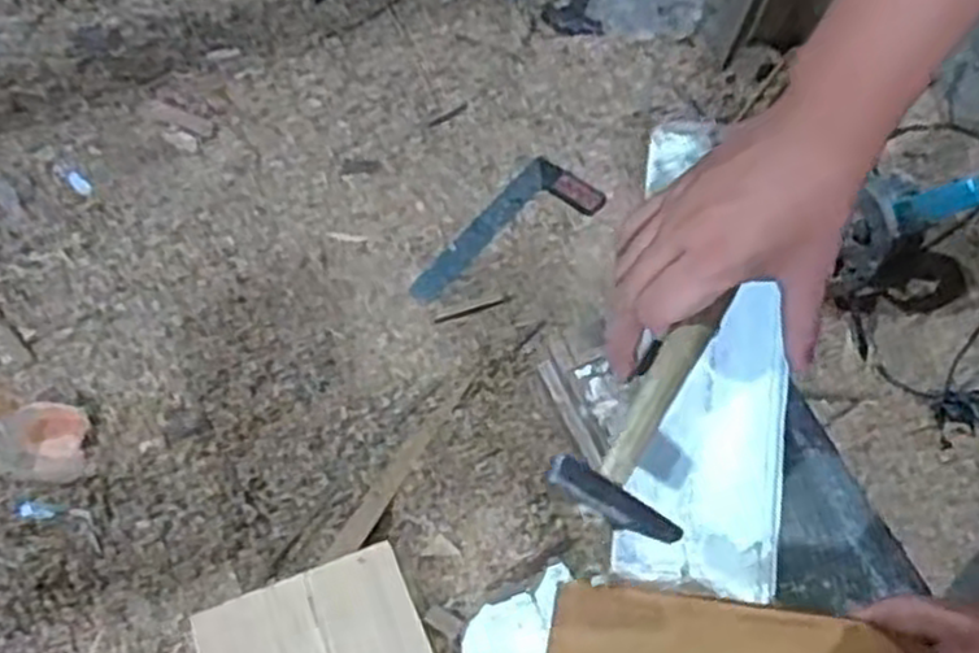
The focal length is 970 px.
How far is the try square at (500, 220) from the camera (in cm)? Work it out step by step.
Edges: (410, 295), (601, 191)
Physical size ≈ 30.6 cm
Size in pixels = √((601 − 410)² + (295 − 191)²) = 217 px
Distance from the camera = focal length × physical size / size in pixels = 970 × 30.6 / 217 = 136.8 cm
